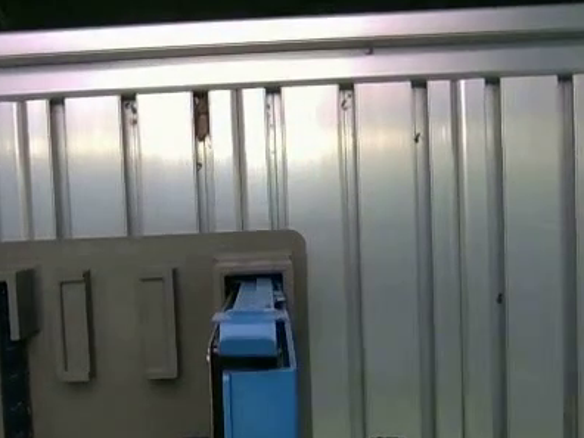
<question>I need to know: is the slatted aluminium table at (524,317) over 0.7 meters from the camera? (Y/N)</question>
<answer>N</answer>
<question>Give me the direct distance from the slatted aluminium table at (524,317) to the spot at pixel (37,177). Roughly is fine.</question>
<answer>0.28 meters</answer>
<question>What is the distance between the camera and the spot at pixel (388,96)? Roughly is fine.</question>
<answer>0.33 meters</answer>
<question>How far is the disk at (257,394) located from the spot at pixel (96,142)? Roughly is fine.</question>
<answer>0.21 meters</answer>
